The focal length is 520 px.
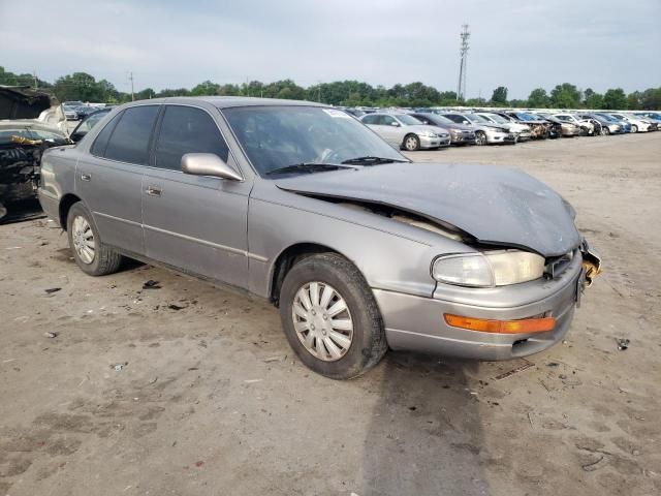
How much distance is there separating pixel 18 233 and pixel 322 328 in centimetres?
553

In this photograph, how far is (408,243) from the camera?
2.71 meters

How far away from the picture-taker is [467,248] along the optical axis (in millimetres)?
2654

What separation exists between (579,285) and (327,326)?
154 cm

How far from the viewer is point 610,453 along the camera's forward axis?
252 cm

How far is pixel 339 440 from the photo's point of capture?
2604 millimetres

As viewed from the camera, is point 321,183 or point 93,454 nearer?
point 93,454

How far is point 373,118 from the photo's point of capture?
71.2ft

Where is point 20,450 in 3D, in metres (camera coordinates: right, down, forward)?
(-1.50, 0.97, 2.51)

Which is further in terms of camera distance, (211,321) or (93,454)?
(211,321)

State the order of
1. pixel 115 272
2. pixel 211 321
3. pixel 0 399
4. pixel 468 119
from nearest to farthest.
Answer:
pixel 0 399, pixel 211 321, pixel 115 272, pixel 468 119

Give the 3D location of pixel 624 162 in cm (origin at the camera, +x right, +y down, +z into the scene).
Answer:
(919, -267, 1630)

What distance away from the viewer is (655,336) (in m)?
3.82

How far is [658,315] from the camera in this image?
4.19 metres

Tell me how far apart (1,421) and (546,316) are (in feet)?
9.64

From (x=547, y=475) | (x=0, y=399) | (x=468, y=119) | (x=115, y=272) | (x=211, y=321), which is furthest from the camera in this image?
(x=468, y=119)

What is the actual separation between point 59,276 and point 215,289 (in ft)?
5.45

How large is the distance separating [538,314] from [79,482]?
234 centimetres

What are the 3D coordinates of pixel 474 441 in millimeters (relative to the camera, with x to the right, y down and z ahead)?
(722, 970, 2609)

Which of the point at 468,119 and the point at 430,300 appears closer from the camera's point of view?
the point at 430,300

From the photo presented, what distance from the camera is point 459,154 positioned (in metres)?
18.9

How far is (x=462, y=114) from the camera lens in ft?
84.9

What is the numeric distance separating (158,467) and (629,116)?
4706cm
